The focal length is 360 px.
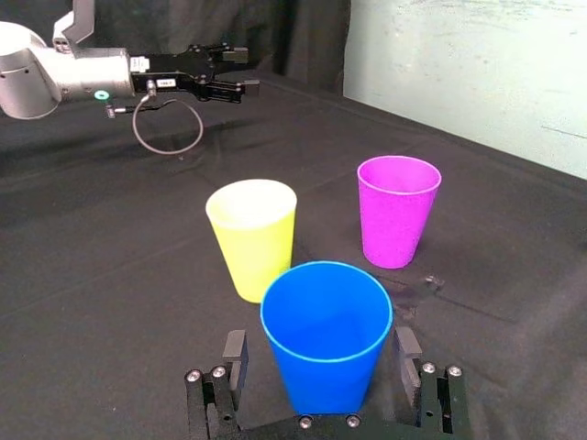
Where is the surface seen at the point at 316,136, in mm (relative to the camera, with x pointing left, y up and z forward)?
(-30, 137, 551)

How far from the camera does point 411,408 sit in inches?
8.44

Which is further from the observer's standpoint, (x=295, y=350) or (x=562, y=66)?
(x=562, y=66)

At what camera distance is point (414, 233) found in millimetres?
283

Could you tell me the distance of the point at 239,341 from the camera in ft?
0.55

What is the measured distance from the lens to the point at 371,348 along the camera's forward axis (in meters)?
0.16

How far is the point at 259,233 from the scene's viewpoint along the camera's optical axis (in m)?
0.23

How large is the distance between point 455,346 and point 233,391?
169 mm

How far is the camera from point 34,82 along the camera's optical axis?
390 millimetres

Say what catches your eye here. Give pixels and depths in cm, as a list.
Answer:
- blue cup (326, 302): 21.4 cm
- yellow-green cup (253, 236): 23.3 cm

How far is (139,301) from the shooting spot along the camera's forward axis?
0.965ft

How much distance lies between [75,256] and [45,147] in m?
0.32

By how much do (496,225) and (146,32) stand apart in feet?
2.59

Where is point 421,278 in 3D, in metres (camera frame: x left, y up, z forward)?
(-0.103, -0.044, 0.300)

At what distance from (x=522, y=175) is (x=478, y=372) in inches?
11.67

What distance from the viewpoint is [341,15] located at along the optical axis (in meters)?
0.84

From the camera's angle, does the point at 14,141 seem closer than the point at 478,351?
No

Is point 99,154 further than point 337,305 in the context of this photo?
Yes
